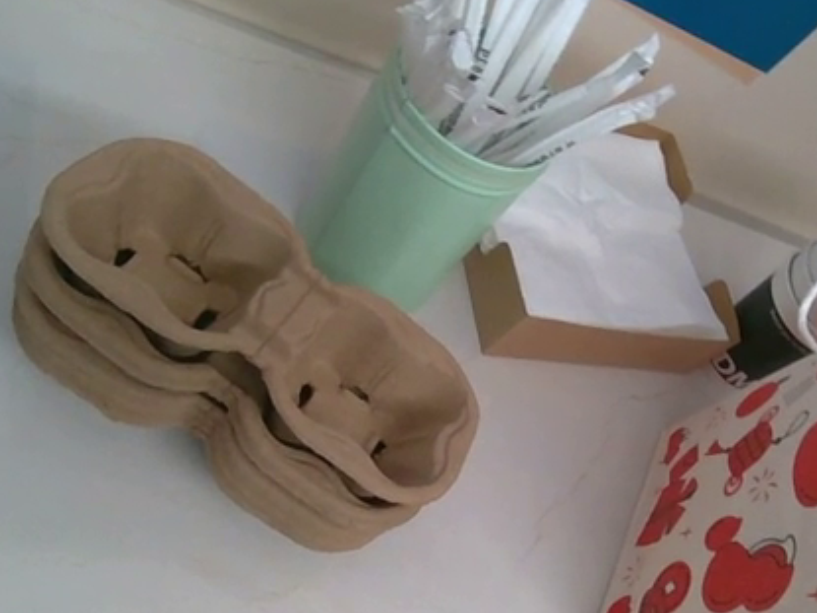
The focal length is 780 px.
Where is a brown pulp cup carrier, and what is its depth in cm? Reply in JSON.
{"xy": [327, 405], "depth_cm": 39.8}
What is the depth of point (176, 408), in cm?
36.1
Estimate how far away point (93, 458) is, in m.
0.395
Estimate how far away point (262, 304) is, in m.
0.347
